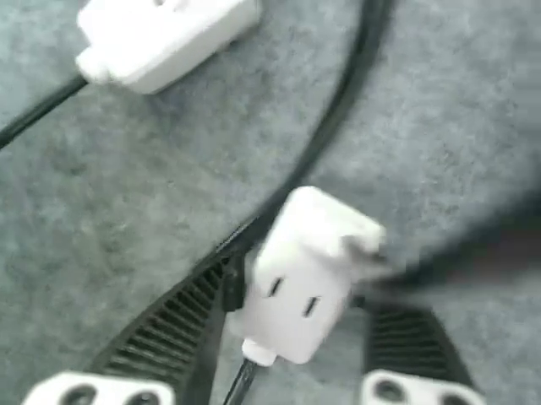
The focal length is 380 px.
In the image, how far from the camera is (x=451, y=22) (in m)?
0.135

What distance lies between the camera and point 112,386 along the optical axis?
72mm

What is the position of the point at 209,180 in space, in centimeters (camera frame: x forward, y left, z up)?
(15.0, 2.2, 0.7)

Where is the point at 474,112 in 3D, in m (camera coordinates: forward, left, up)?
(0.135, -0.073, 0.030)

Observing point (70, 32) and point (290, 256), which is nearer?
point (290, 256)

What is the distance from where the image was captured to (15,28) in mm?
158

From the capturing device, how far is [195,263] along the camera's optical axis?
151mm

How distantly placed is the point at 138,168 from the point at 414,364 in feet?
0.388

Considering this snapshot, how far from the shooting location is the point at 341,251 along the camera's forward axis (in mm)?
121

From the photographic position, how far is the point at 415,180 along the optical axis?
0.139 metres

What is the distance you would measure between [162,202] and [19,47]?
88 mm

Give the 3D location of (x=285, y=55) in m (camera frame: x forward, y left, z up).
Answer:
(0.144, -0.007, 0.054)

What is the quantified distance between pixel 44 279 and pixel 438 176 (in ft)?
0.522

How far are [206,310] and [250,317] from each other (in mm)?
31

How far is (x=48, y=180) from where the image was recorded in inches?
6.18

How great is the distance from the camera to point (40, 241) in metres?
0.158

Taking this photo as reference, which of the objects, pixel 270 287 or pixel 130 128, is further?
pixel 130 128

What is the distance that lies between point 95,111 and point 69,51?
2.7 cm

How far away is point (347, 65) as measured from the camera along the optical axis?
0.141 meters

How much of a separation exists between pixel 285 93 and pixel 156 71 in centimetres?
4.7

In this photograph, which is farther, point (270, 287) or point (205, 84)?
point (205, 84)
